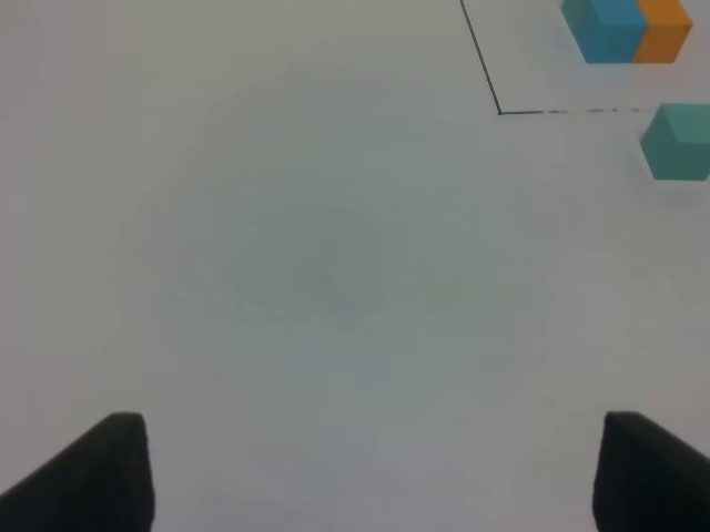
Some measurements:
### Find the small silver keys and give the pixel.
I can't tell, because I don't see any small silver keys.

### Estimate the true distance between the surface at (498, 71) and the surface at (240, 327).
Estimated: 0.303 meters.

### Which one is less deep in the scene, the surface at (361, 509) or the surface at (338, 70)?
The surface at (361, 509) is closer to the camera.

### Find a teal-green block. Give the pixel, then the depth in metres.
(677, 141), 0.455 meters

